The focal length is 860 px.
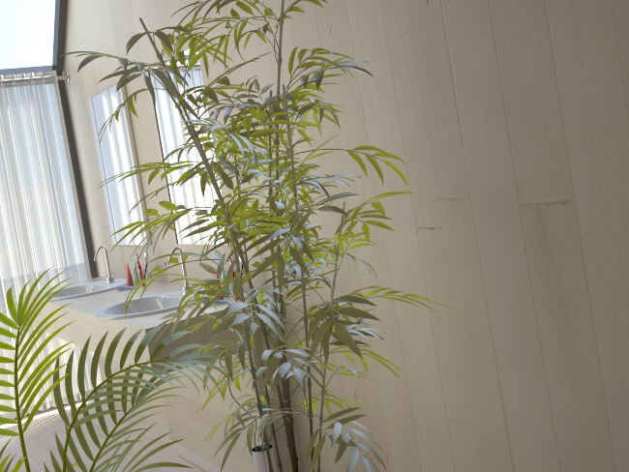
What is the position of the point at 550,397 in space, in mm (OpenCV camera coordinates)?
(584, 398, 2124)

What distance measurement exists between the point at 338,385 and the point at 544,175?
1349 mm

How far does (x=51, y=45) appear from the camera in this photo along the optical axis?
588 inches

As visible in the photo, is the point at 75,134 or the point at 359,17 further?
the point at 75,134

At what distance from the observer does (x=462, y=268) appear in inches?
91.8

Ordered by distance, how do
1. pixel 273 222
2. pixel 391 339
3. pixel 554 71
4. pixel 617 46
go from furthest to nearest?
1. pixel 391 339
2. pixel 273 222
3. pixel 554 71
4. pixel 617 46

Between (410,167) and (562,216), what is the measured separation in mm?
588

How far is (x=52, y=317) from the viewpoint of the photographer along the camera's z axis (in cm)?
450

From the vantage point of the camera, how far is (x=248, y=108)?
75.4 inches

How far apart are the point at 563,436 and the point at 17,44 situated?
1442 cm

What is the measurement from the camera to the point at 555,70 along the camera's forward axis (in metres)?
1.90

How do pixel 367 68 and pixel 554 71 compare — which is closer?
pixel 554 71

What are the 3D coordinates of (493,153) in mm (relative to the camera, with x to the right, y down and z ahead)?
(450, -208, 2134)

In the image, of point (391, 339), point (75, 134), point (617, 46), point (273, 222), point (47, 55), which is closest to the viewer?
point (617, 46)

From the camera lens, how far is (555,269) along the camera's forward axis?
2.02 m

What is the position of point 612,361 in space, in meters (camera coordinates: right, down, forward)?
(0.67, 0.28, 1.92)

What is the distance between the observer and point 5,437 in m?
5.04

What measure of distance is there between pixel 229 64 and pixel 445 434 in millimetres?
1672

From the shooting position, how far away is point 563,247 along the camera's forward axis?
1984mm

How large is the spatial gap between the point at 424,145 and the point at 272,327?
0.80 meters

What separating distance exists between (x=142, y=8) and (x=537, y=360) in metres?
2.78

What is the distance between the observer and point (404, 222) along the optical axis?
8.29 feet

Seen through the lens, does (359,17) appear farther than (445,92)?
Yes
